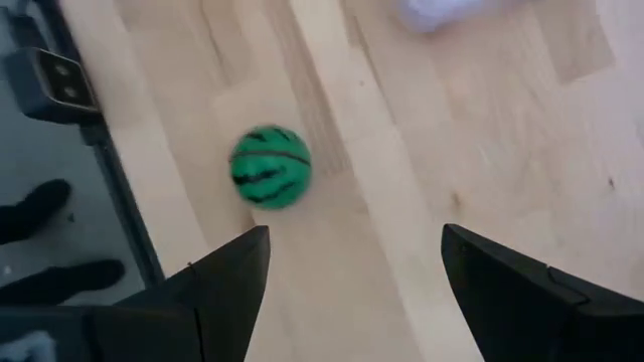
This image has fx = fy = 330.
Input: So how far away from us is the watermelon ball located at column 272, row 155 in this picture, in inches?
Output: About 8.6 in
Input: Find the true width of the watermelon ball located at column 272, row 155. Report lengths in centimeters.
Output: About 5.5 cm
